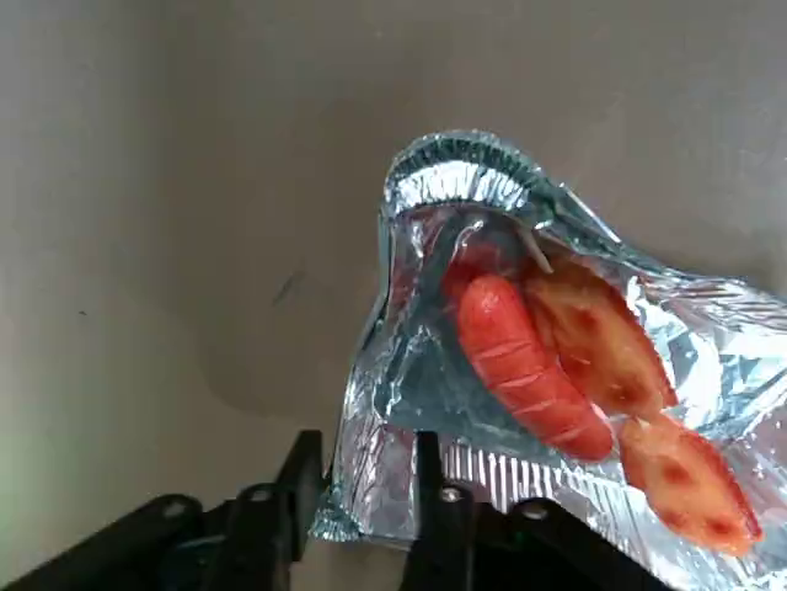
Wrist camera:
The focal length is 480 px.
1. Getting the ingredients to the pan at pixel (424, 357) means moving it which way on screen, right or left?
left
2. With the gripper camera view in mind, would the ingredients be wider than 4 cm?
nope
